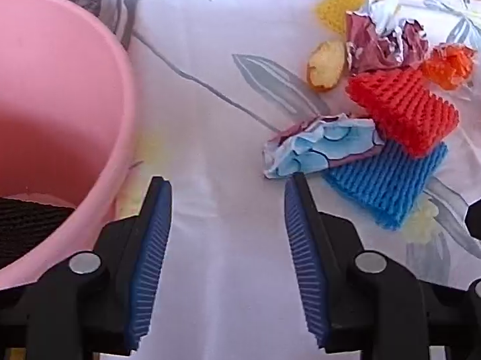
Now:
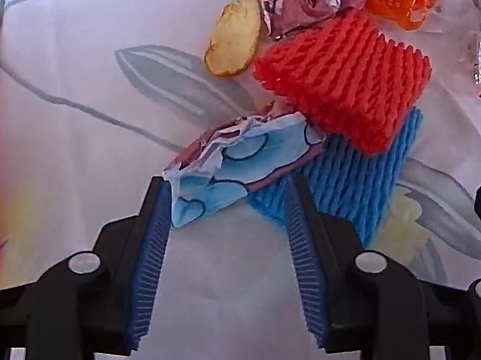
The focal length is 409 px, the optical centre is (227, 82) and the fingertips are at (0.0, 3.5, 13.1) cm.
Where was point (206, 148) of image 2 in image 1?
[309, 127]
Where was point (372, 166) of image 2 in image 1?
[411, 169]
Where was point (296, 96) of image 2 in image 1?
[372, 108]
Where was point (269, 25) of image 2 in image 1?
[350, 64]
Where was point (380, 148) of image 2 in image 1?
[422, 154]
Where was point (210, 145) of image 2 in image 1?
[313, 125]
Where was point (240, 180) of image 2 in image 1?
[326, 155]
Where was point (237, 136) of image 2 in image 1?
[332, 123]
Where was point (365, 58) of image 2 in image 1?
[416, 99]
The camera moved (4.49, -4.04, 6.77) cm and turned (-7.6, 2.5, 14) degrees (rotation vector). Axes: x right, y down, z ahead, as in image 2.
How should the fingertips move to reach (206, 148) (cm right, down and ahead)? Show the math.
Match in image 1: (309, 127)
Lens distortion: small
Corrected for the turn = (309, 127) rotated by (7.6, -2.5, -14) degrees = (292, 54)
Parallax in y = 54 - 148 = -94 px
Pixels from centre = 54 - 82 = -28 px
Depth = (focal length * move down - pixels from centre * move ahead) / parallax = (409 * (-4.04) - (-28) * 6.77) / (-94) = (-1652.36 - (-189.56)) / (-94) = -1462.8 / (-94) = 15.6 cm
Right of the camera = (x - centre x) * depth / focal length = (206 - 227) * 15.6 / 409 = -0.8 cm
Down from the camera = (y - centre y) * depth / focal length = (148 - 82) * 15.6 / 409 = 2.5 cm
From the fingertips = (right, down, depth) - fingertips = (-0.8, 2.5, 15.6) - (0.0, 3.5, 13.1) = (-0.8, -1.0, 2.5) cm
Between the fingers? no
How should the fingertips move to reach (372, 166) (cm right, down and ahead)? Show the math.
Match in image 1: (411, 169)
Lens distortion: significant, but it mostly cancels in the depth
Corrected for the turn = (411, 169) rotated by (7.6, -2.5, -14) degrees = (397, 70)
Parallax in y = 70 - 166 = -96 px
Pixels from centre = 70 - 82 = -12 px
Depth = (focal length * move down - pixels from centre * move ahead) / parallax = (409 * (-4.04) - (-12) * 6.77) / (-96) = (-1652.36 - (-81.24)) / (-96) = -1571.12 / (-96) = 16.4 cm
Right of the camera: about 6.2 cm
Down from the camera: about 3.6 cm
From the fingertips = (right, down, depth) - fingertips = (6.2, 3.6, 16.4) - (0.0, 3.5, 13.1) = (6.2, 0.1, 3.3) cm
Between the fingers? no
